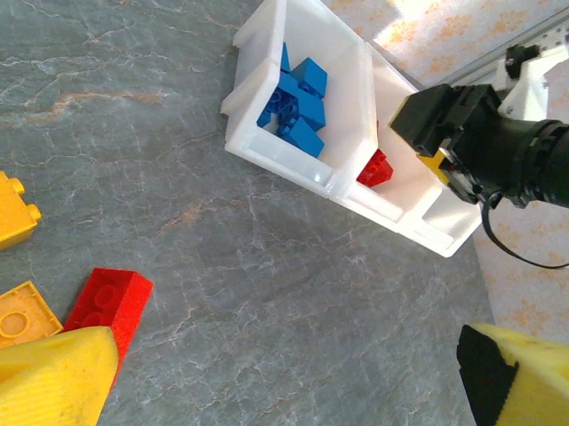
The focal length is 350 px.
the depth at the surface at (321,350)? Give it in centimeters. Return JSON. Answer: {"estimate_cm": 31.8}
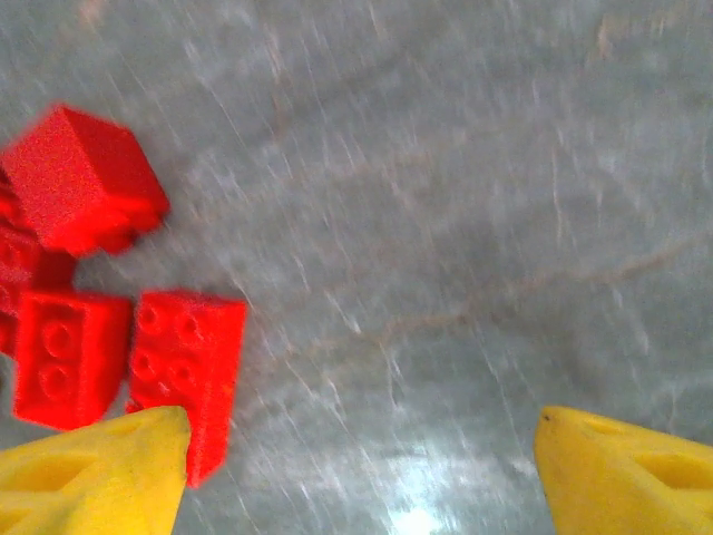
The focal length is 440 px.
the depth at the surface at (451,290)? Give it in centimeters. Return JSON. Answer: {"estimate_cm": 14.3}
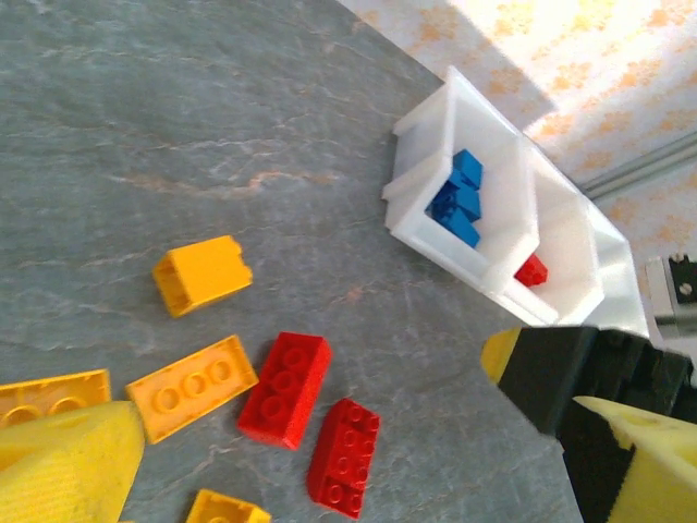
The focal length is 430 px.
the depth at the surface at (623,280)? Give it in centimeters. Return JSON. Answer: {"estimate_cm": 53.7}
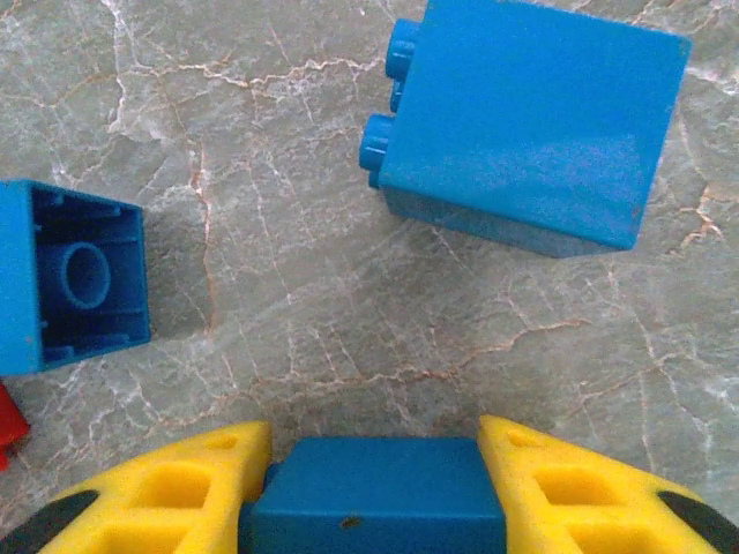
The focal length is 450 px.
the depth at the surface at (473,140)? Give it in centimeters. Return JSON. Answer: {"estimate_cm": 6.6}
